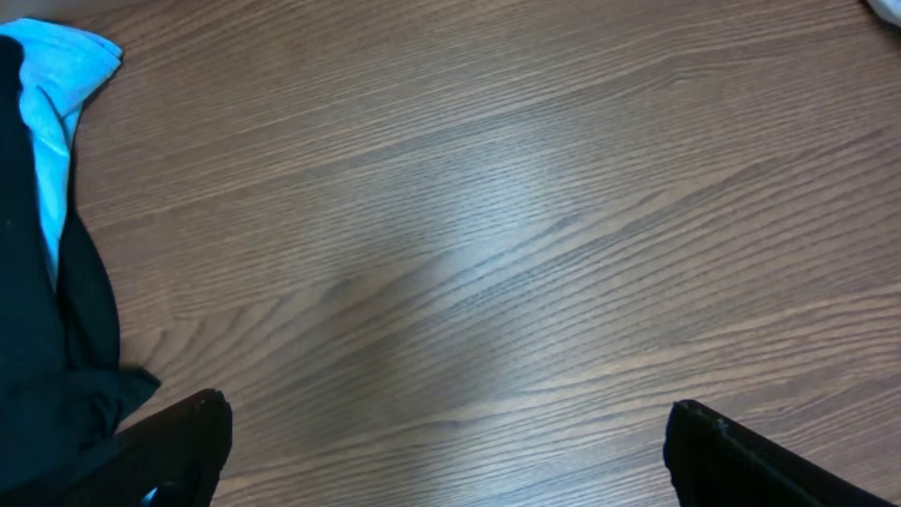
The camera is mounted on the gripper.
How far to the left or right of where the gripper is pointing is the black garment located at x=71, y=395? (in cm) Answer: Left 26.7 centimetres.
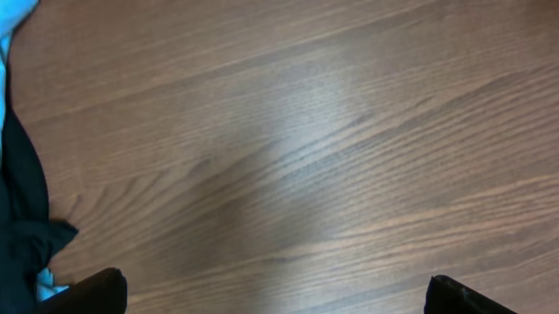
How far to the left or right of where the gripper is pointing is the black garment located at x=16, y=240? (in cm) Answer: Left 26.4 centimetres.
